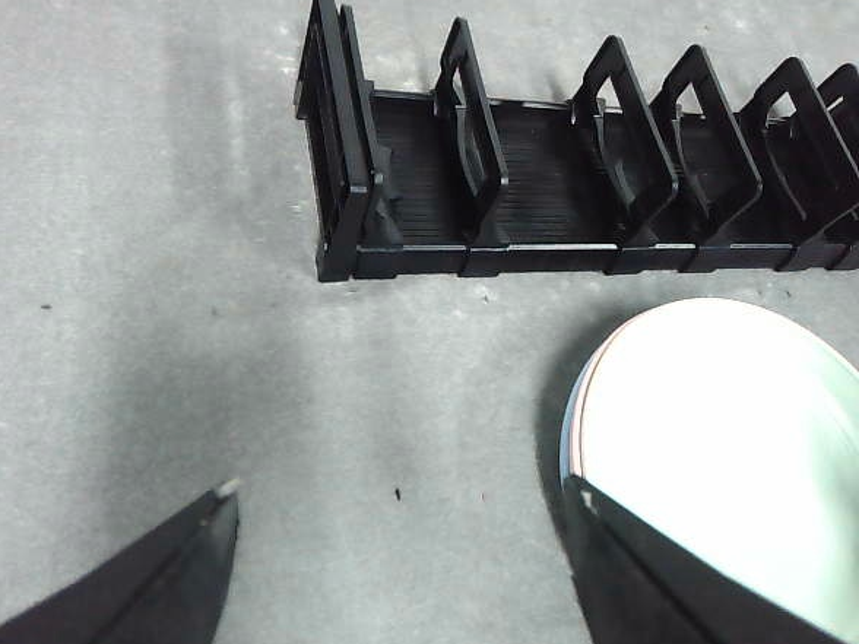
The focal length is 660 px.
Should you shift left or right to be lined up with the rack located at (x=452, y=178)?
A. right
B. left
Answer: A
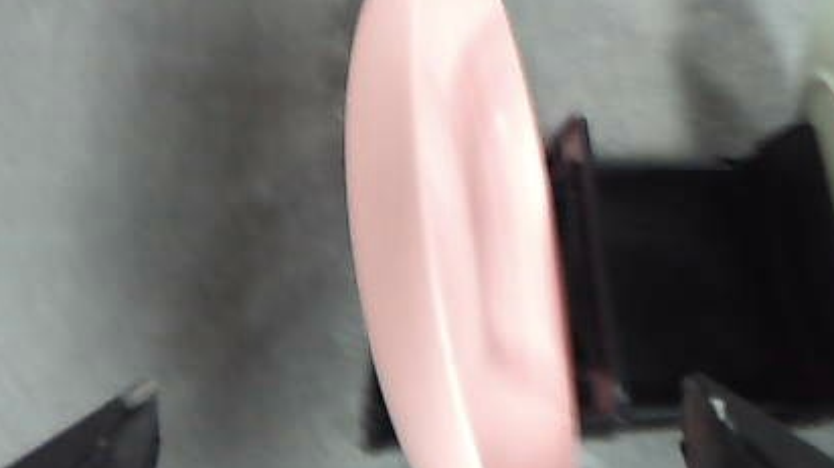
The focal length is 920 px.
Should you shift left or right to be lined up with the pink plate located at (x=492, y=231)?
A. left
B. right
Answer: B
